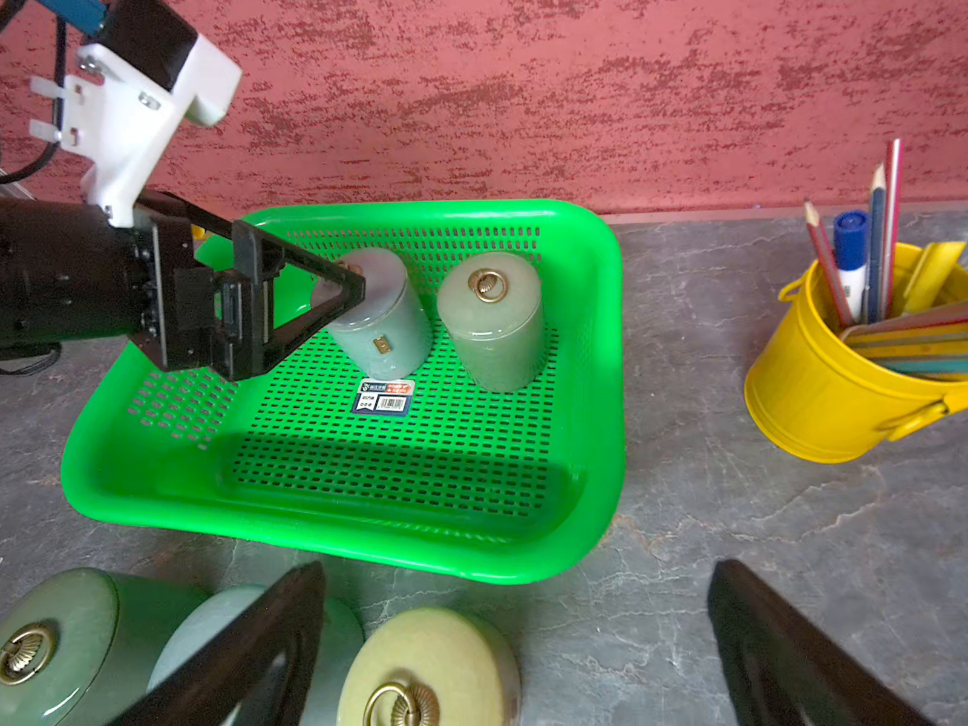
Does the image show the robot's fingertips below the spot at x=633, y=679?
No.

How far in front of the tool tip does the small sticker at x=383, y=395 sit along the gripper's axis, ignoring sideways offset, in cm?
About 25.7cm.

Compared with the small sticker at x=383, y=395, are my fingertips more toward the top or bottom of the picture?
Bottom.

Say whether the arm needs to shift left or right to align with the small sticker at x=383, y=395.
Left.

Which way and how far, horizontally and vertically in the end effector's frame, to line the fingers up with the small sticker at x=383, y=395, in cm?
Left by 11.8cm, down by 11.0cm.

